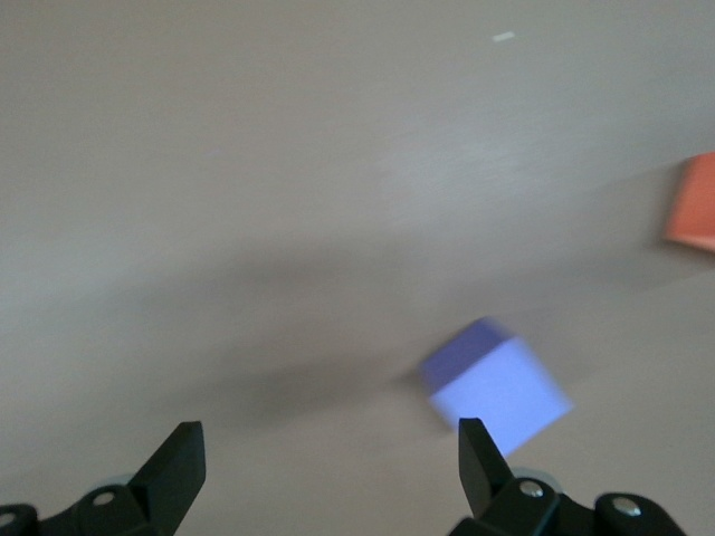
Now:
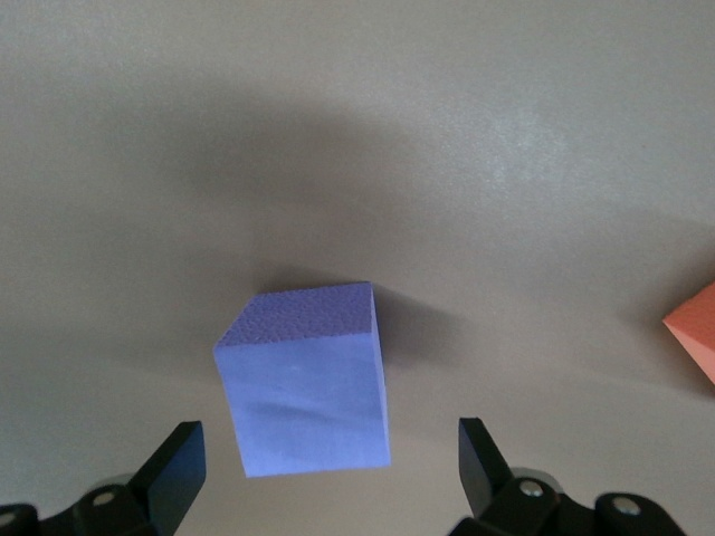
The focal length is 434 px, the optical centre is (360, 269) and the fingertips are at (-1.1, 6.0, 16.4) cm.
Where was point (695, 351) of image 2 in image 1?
[705, 244]
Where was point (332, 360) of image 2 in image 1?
[498, 367]
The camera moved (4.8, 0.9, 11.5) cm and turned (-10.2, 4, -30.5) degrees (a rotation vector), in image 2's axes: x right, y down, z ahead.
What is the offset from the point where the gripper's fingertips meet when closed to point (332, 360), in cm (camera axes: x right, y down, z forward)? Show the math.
In image 1: (498, 367)
Lens distortion: small
Without the rotation = (498, 367) rotated by (10.2, -4, 30.5) degrees = (417, 336)
Parallax in x = 417 - 332 = 85 px
Pixels from centre = 417 - 360 = 57 px
Depth = (focal length * move right - pixels from centre * move ahead) / parallax = (434 * 4.8 - 57 * 11.5) / 85 = (2083.2 - 655.5) / 85 = 1427.7 / 85 = 16.8 cm
Right of the camera = (x - centre x) * depth / focal length = (332 - 360) * 16.8 / 434 = -1.1 cm
Down from the camera = (y - centre y) * depth / focal length = (360 - 269) * 16.8 / 434 = 3.5 cm
From the fingertips = (right, down, depth) - fingertips = (-1.1, 3.5, 16.8) - (-1.1, 6.0, 16.4) = (0.0, -2.5, 0.4) cm
Would closing now pinch that exact spot? no
